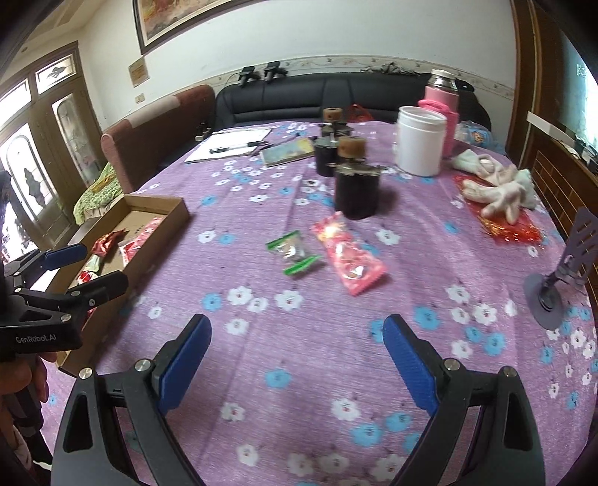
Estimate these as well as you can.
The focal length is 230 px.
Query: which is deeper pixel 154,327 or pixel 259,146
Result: pixel 259,146
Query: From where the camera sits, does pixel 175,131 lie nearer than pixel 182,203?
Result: no
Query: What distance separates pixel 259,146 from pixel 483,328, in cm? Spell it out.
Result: fifty-four centimetres
